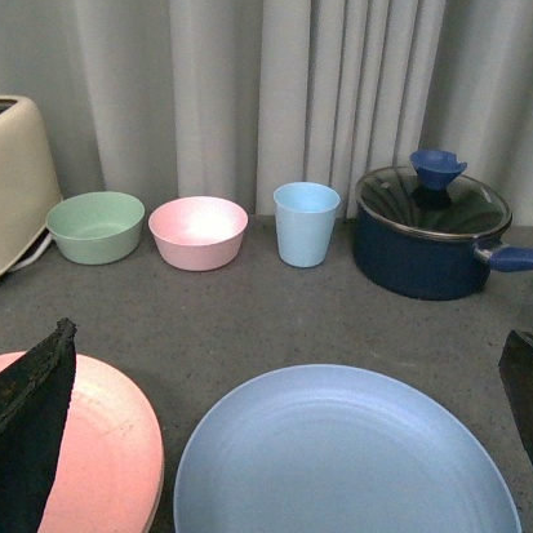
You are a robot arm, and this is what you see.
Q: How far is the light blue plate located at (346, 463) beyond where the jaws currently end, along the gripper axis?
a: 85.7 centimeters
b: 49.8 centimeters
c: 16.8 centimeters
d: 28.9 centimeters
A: c
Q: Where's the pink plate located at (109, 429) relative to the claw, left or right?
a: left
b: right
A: a
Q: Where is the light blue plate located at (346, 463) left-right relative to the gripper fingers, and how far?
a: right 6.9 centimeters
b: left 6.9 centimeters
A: a
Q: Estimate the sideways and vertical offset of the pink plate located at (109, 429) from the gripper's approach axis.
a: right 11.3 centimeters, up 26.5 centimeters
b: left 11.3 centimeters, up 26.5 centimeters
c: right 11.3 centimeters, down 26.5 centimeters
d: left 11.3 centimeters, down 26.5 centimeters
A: d
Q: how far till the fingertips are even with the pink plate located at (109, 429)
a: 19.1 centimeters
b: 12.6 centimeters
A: a
